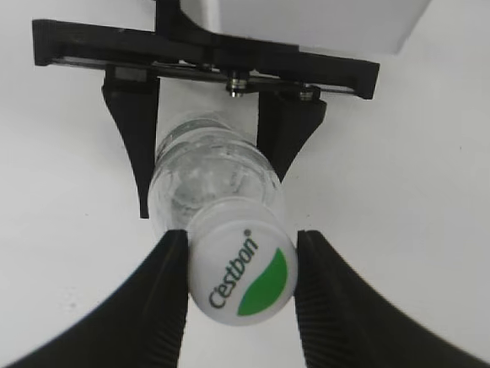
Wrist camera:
In reach or out of reach: with a 22 mm straight-line reach from the fingertips, is the bottle within reach?
No

To put the white cap at (x=242, y=256) at the bottle, which way in the frame must it move? Answer with up or down.
up

